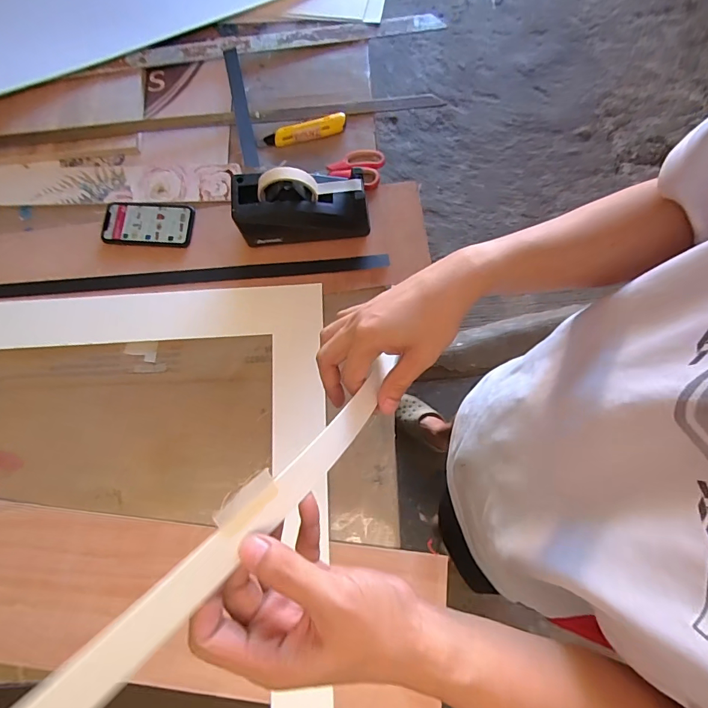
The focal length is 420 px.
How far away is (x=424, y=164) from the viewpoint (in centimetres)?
160.3

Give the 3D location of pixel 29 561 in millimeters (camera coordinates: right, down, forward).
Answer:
(-456, 292, 586)

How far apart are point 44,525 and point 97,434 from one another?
0.14 metres

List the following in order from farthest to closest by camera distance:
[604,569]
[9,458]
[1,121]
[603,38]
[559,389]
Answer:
[603,38] → [1,121] → [9,458] → [559,389] → [604,569]

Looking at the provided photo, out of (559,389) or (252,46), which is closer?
(559,389)

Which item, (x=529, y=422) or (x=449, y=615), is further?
(x=529, y=422)

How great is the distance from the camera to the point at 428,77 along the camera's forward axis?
1.71m

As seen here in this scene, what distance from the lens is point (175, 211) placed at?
27.64 inches

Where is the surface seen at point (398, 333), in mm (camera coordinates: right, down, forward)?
(34, -15, 312)

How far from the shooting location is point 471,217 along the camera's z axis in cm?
152.7

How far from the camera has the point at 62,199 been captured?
73.6 cm

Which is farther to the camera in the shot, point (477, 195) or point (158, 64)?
point (477, 195)

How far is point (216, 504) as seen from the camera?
60.3cm

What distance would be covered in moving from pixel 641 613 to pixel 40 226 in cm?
93.7

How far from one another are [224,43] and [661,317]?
87.2 centimetres

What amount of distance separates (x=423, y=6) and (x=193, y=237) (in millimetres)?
1932

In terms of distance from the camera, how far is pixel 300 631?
0.22 m

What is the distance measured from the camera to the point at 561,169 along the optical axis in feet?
5.14

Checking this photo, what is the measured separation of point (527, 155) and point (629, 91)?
20.47 inches

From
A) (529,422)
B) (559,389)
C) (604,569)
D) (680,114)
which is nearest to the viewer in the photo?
(604,569)

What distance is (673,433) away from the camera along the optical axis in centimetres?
24.3

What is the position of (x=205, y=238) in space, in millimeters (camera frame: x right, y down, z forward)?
(-248, -194, 699)

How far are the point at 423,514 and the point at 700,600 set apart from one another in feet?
3.78
